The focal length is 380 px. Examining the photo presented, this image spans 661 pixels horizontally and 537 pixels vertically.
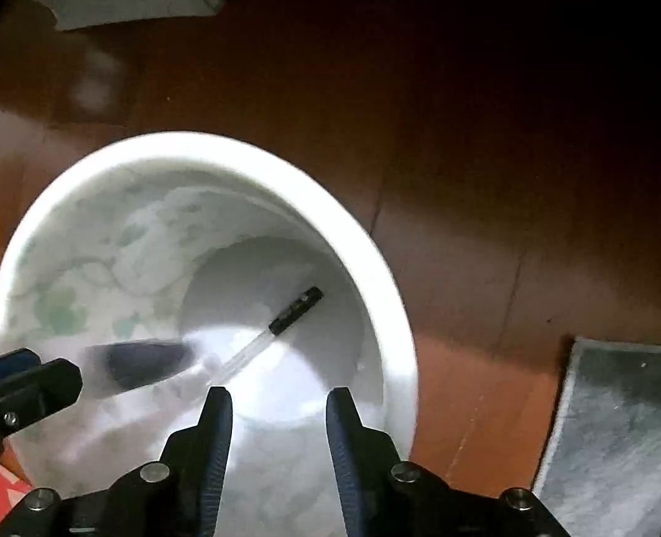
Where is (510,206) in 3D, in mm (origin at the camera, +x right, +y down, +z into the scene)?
(154, -54, 298)

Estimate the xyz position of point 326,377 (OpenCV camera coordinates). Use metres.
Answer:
(-0.002, 0.080, 0.274)

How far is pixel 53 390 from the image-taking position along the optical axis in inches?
4.25

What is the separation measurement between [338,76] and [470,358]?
26.5 centimetres

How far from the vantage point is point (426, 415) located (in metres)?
0.30

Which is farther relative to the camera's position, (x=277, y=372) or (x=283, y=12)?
(x=283, y=12)

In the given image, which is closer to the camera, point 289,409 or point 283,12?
point 289,409

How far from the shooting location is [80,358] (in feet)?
0.53

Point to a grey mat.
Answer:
(633, 454)

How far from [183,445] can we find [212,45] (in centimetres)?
36.7

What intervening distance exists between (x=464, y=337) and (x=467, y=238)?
80 millimetres

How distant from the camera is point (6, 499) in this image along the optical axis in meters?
0.26

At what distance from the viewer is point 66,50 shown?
0.34 m

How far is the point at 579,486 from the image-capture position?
0.27m

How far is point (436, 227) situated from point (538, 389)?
0.17 meters

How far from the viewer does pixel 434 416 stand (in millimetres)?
295

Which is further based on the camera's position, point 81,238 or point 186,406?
point 186,406

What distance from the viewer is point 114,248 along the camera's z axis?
0.536 ft
